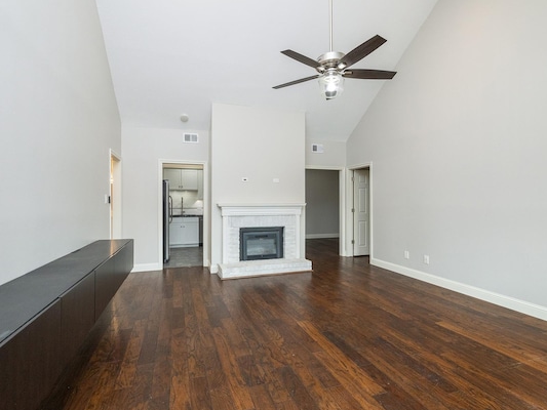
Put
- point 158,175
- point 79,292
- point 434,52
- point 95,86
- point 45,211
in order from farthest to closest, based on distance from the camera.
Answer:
point 158,175 → point 434,52 → point 95,86 → point 45,211 → point 79,292

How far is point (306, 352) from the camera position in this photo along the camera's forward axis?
2.42 metres

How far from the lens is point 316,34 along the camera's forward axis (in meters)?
4.13

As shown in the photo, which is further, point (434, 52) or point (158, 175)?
point (158, 175)

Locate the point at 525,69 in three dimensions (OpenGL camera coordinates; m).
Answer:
(2.90, 1.57, -3.24)

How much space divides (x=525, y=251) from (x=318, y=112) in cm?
397

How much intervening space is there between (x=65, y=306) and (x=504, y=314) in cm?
432

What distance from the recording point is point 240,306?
347 cm

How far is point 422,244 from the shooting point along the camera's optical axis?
4.66 m

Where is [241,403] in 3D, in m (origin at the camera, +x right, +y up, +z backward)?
(-0.21, -1.29, -1.78)

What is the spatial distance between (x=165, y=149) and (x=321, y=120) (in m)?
3.33

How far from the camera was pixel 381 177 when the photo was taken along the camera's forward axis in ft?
18.2

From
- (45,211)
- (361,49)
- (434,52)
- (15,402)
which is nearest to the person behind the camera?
(15,402)

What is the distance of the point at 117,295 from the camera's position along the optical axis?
3840 millimetres

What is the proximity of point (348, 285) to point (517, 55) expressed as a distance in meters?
3.64

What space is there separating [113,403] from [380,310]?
9.38 ft

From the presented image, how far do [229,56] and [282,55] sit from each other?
85 centimetres

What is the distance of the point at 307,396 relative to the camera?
1865 millimetres

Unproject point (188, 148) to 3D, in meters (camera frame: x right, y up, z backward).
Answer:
(-1.78, 1.19, -5.56)

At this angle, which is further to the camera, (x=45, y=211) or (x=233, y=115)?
(x=233, y=115)

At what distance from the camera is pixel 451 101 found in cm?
411

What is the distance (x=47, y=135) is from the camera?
6.88ft

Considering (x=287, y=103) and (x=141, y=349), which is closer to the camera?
(x=141, y=349)
